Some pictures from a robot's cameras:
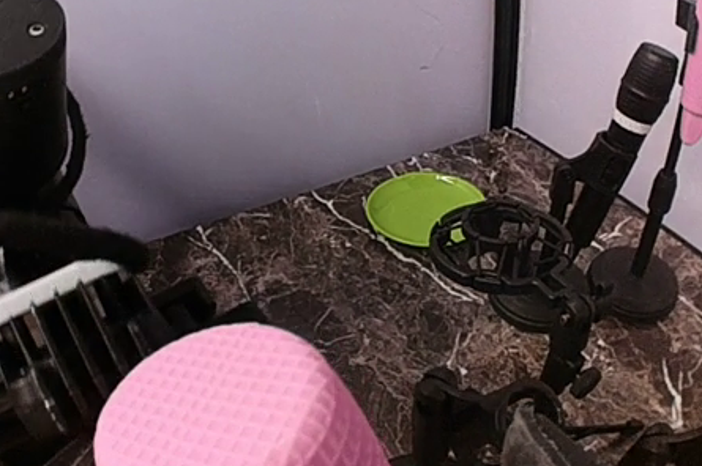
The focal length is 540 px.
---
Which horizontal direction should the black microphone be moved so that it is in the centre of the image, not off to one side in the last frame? Left
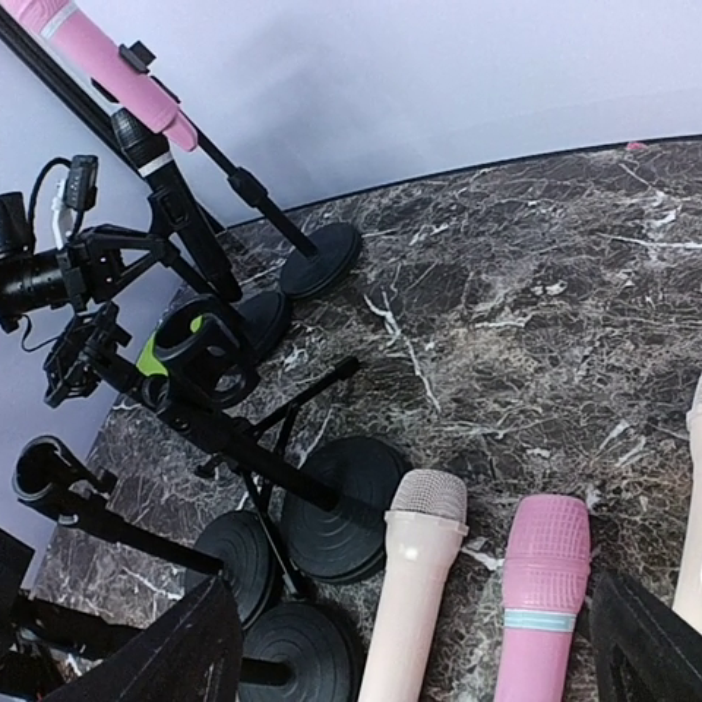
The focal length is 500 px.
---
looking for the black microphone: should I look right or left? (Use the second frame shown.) Left
